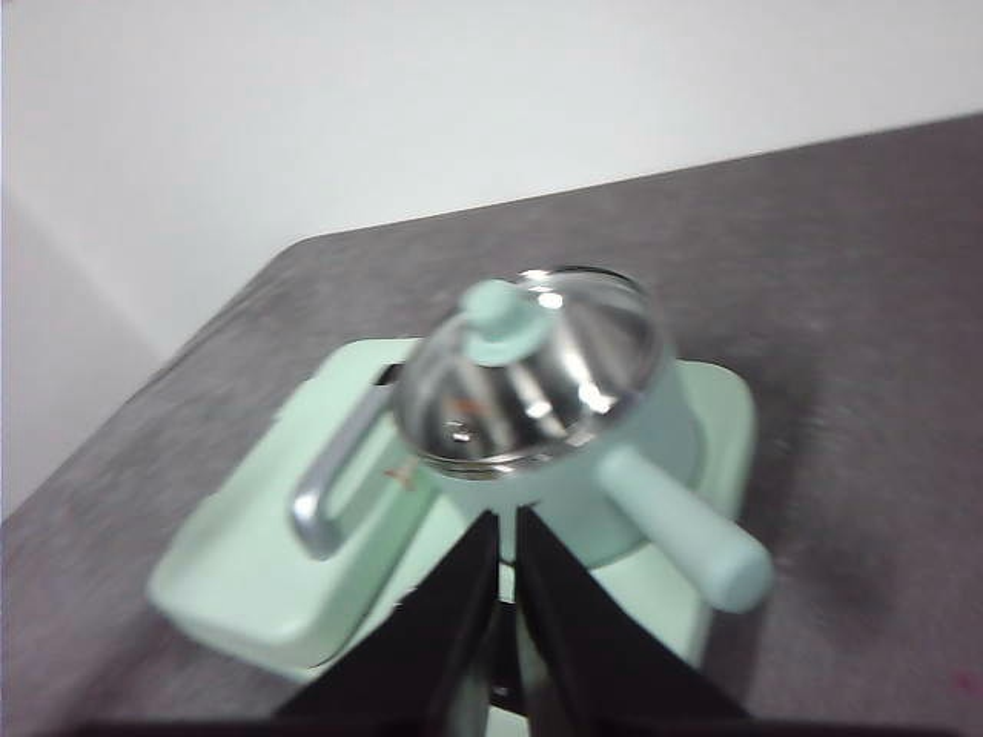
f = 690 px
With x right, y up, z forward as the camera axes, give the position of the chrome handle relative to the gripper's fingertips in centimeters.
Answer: -10.6, -6.6, 27.2
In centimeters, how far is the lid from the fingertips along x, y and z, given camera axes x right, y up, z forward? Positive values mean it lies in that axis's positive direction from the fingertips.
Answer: 2.0, 3.4, 23.0
